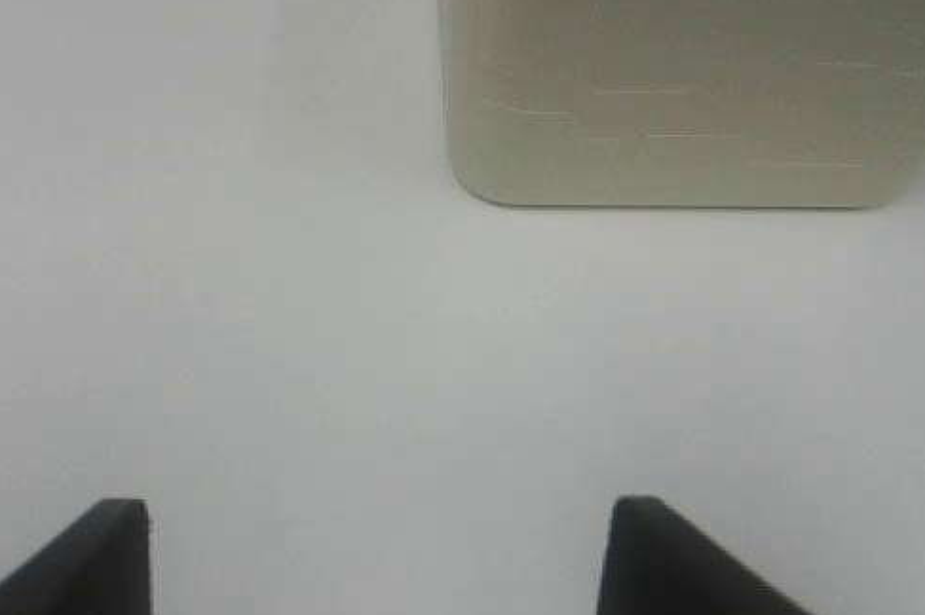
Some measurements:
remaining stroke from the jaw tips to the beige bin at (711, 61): 24.6 cm
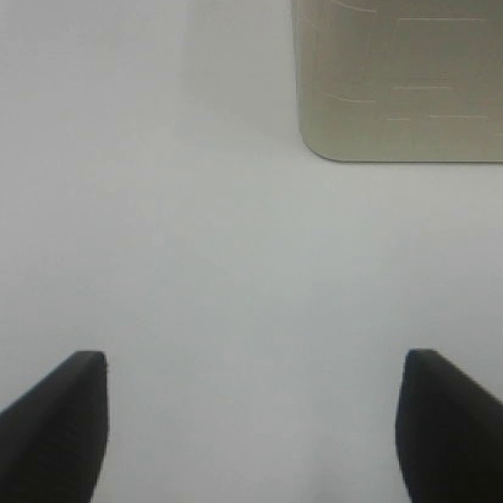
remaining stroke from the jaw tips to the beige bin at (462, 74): 24.8 cm
